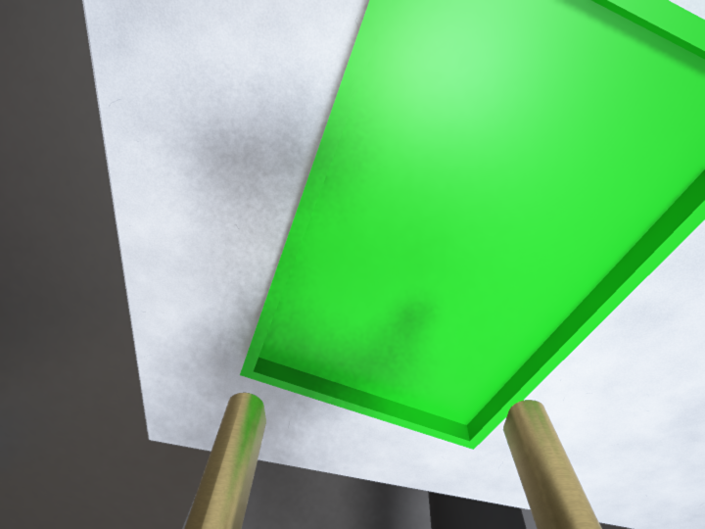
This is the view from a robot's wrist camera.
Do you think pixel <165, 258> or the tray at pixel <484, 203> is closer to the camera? That would be the tray at pixel <484, 203>.
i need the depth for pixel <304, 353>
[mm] Pixel <304, 353> sits about 242 millimeters away.
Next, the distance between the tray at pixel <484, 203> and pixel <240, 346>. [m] It's about 0.166 meters.
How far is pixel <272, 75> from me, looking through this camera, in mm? About 162 millimeters.
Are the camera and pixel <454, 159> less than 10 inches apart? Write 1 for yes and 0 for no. 1
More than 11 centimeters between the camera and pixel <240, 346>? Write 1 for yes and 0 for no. 1
